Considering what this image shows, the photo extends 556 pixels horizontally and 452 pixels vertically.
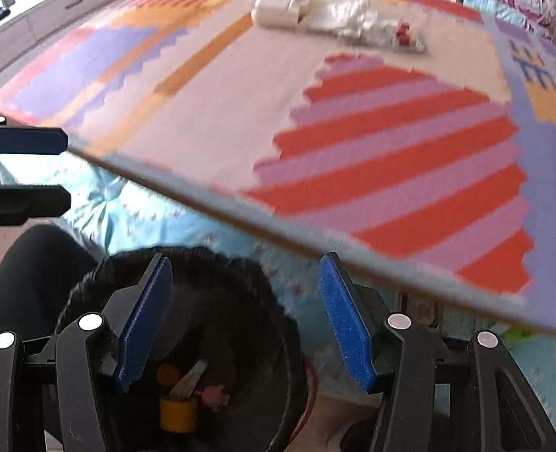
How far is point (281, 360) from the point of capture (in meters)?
0.234

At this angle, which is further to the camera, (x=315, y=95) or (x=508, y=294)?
(x=315, y=95)

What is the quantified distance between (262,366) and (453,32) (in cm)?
43.6

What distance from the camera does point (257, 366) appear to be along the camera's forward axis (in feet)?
0.955

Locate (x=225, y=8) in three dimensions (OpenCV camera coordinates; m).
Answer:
(-0.064, -0.281, 0.333)

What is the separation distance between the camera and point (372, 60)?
0.249 metres

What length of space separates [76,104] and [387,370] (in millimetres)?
310

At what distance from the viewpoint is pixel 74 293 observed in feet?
0.835

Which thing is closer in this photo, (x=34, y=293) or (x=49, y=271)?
(x=34, y=293)

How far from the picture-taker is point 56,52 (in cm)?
31.3

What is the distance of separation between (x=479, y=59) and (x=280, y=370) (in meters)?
0.365

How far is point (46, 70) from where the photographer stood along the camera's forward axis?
0.935 feet

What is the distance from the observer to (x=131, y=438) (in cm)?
25.7

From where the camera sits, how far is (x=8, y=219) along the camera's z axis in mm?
99

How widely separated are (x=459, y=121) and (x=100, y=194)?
583mm

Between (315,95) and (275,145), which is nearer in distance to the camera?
(275,145)

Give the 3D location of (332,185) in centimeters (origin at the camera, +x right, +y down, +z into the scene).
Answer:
(3.1, -2.3, 17.7)

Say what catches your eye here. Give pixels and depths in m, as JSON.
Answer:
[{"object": "bed", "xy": [170, 220], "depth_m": 0.478}]
